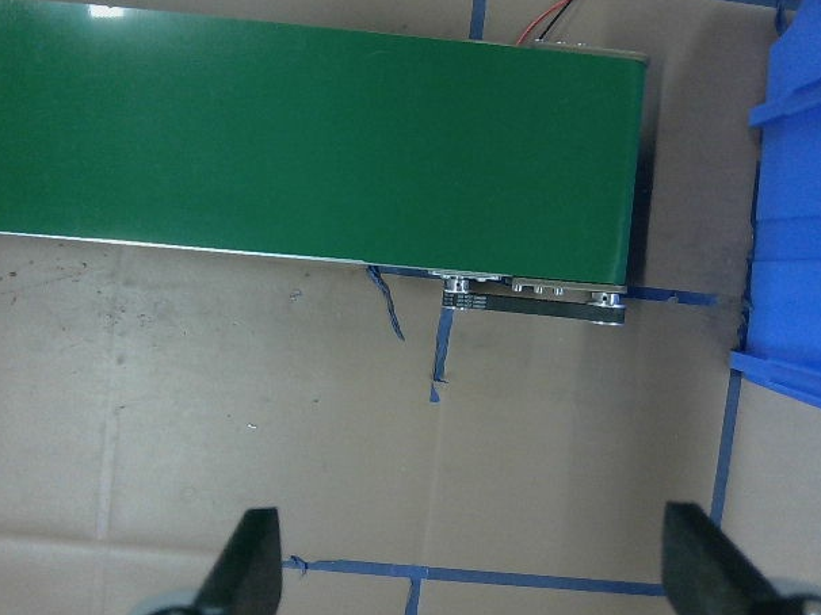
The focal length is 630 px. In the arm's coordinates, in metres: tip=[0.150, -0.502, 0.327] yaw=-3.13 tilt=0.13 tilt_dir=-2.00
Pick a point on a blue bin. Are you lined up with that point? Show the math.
Blue bin: pixel (800, 333)
Going straight down, the gripper lands at: (414, 370)
Error right in the image ~ 0.261 m
Error up in the image ~ 0.027 m
Image right, in the arm's axes = (cos(yaw), sin(yaw)) = (cos(-3.13), sin(-3.13)) = (-1.000, -0.012)
Image up, in the arm's axes = (-sin(yaw), cos(yaw)) = (0.012, -1.000)
Move = error right * image right + error up * image up = 0.261 * (-1.000, -0.012) + 0.027 * (0.012, -1.000) = (-0.261, -0.030) m
Goal = tip + move = (0.150, -0.502) + (-0.261, -0.030) = (-0.111, -0.532) m
Distance to move = sqrt((-0.261)**2 + (-0.030)**2) = 0.263 m
Lined up (within 0.02 m)? 0.263 >= 0.02, so no
